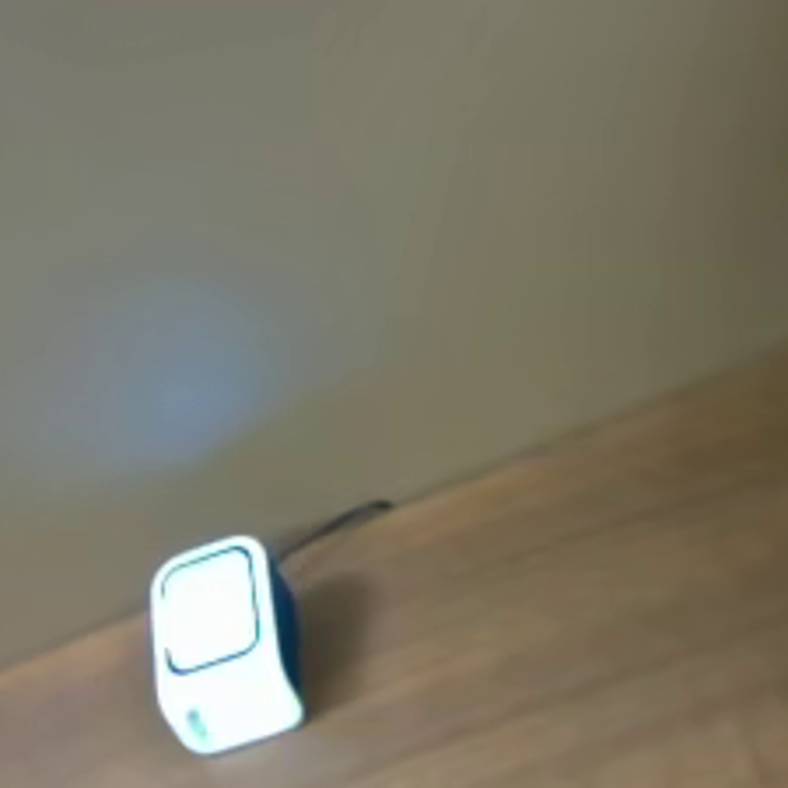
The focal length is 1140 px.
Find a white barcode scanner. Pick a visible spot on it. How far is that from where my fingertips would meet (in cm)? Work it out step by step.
Where the fingertips would meet: pixel (523, 738), depth ≈ 9.5 cm
White barcode scanner: pixel (222, 604), depth ≈ 78.9 cm
Forward = object depth − fingertip depth = 78.9 − 9.5 = 69.4 cm
Right of the fingertips ≈ -21.1 cm
Down from the fingertips ≈ 16.2 cm
Total distance = √(forward² + right² + down²) = √(69.4² + (-21.1)² + 16.2²) = 74.3 cm
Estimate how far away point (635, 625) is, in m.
0.763
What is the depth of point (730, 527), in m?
0.800
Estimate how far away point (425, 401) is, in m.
0.867
